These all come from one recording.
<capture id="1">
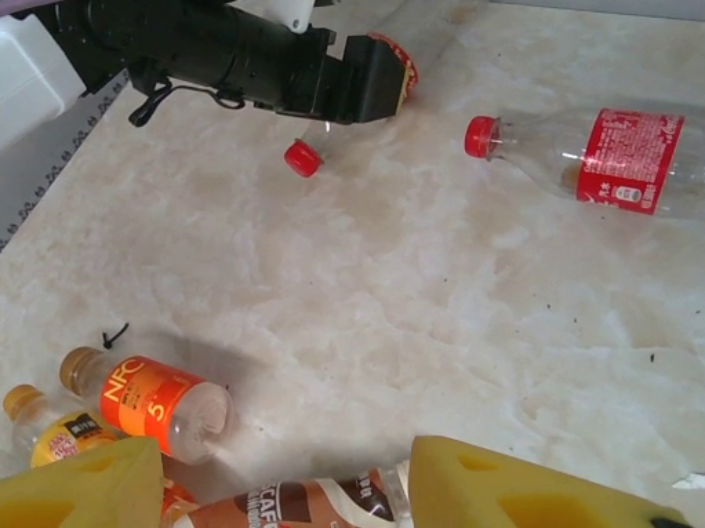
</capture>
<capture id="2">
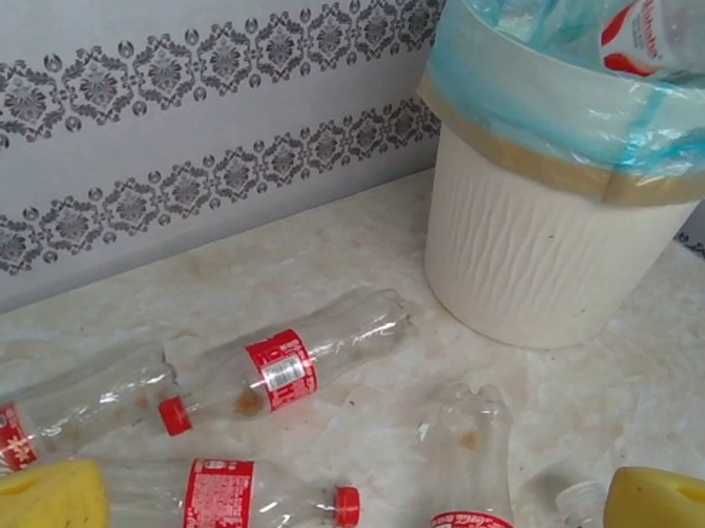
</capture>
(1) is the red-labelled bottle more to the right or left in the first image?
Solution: right
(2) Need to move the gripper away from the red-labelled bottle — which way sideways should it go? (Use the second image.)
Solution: right
